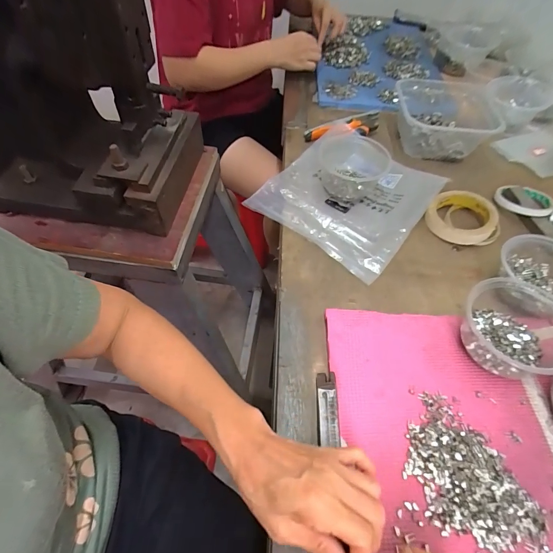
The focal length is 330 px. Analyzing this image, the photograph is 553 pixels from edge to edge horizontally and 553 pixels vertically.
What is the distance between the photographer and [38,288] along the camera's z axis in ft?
0.796

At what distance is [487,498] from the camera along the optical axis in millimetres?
303

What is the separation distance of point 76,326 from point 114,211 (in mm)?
278

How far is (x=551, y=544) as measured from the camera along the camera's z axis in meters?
0.293

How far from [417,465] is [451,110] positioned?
0.717 meters

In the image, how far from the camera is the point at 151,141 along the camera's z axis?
528mm

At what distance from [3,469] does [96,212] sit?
1.267 feet

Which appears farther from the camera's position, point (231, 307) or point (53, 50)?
point (231, 307)

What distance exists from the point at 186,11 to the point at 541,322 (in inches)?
30.47

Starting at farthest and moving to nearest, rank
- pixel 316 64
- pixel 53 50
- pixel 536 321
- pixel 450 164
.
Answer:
pixel 316 64 → pixel 450 164 → pixel 536 321 → pixel 53 50

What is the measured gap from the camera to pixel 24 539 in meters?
0.226

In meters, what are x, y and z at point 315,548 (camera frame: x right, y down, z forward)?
(0.030, 0.210, 0.257)

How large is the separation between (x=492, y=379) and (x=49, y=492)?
43.2cm

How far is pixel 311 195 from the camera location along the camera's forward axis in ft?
1.823

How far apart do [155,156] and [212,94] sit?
0.365m

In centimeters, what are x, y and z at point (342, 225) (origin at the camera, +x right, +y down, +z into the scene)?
(10.2, -7.9, 51.6)

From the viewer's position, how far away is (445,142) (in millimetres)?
619

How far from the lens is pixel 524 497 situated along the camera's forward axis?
30.7 cm

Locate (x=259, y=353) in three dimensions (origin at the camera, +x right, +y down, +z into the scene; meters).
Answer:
(-0.058, 0.260, 1.124)

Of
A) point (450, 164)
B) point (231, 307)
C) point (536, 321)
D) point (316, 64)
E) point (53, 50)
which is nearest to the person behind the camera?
point (53, 50)

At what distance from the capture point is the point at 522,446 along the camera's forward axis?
0.340m

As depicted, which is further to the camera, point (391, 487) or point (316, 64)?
point (316, 64)

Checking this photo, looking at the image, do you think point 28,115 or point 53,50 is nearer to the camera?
point 53,50
